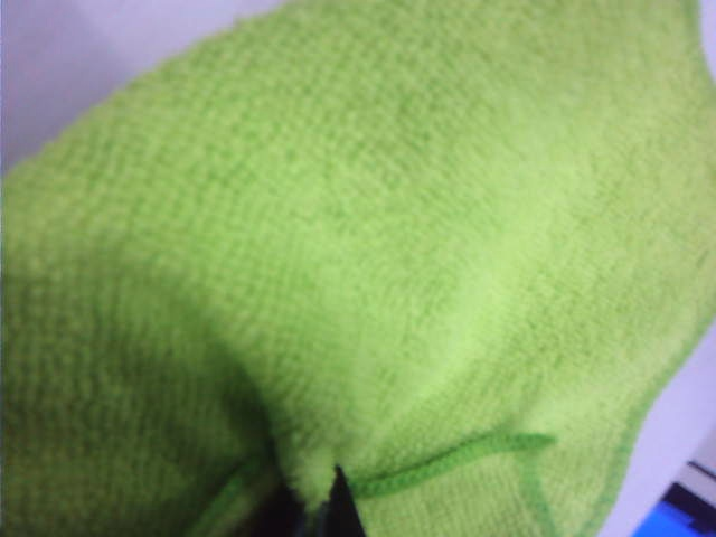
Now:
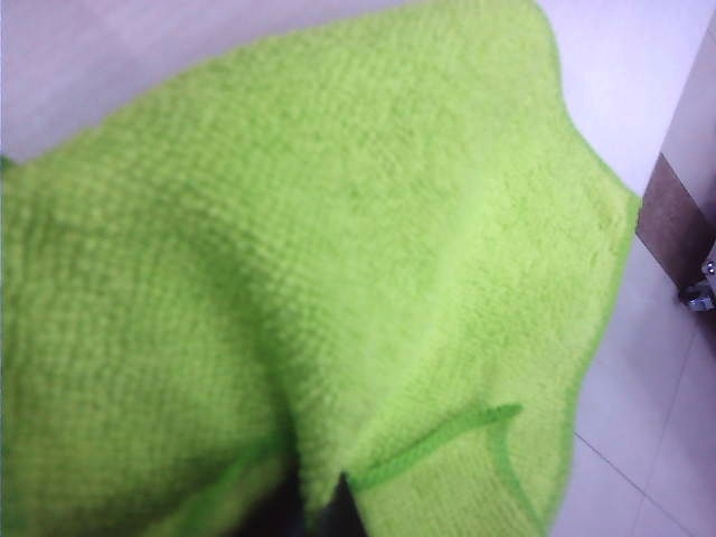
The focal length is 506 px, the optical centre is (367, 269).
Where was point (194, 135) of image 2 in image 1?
moved
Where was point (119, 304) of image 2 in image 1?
moved
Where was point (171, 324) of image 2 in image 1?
moved
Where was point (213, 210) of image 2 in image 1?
moved
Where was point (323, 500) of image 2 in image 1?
moved
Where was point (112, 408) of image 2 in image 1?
moved
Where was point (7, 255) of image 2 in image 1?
out of view
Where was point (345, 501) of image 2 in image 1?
on the gripper
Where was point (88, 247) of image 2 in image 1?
moved
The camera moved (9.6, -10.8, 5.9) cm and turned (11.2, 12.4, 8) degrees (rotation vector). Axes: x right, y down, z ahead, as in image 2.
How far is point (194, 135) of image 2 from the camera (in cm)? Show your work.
In image 1: it moved, so can't triangulate
Estimated depth ≈ 7.4 cm
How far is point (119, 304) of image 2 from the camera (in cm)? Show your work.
In image 1: it moved, so can't triangulate
Estimated depth ≈ 7.2 cm
